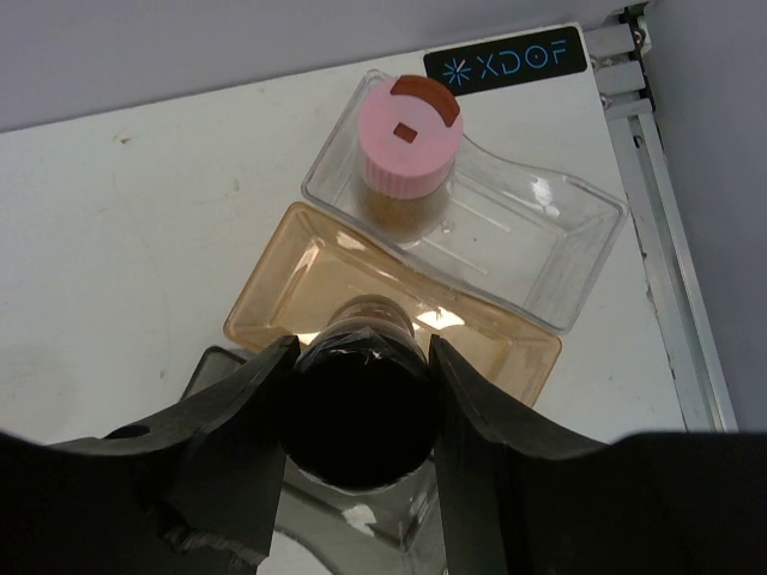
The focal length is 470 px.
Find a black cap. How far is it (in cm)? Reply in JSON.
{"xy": [361, 413], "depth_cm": 11.4}
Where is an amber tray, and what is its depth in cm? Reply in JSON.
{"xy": [282, 282], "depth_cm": 27.2}
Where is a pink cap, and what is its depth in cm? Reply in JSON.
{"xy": [408, 137], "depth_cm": 20.3}
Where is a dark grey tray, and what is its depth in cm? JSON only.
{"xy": [213, 367], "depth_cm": 24.1}
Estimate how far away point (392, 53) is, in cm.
32.3
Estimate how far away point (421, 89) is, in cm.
20.4
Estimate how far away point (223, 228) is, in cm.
30.9
